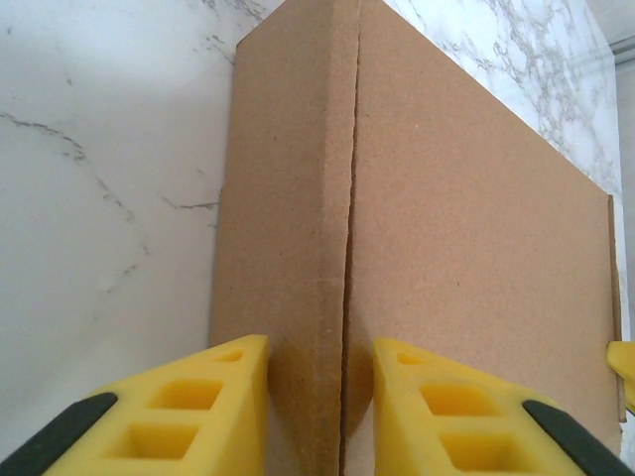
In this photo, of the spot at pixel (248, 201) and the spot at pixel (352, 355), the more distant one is the spot at pixel (248, 201).
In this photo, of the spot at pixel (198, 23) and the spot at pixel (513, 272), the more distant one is the spot at pixel (513, 272).
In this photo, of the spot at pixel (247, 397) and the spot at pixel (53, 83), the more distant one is the spot at pixel (53, 83).
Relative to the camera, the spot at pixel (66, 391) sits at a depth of 0.093 m.
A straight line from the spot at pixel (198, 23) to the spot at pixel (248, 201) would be 0.062 m long.
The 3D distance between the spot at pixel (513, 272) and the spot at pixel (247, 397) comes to 0.131 m.
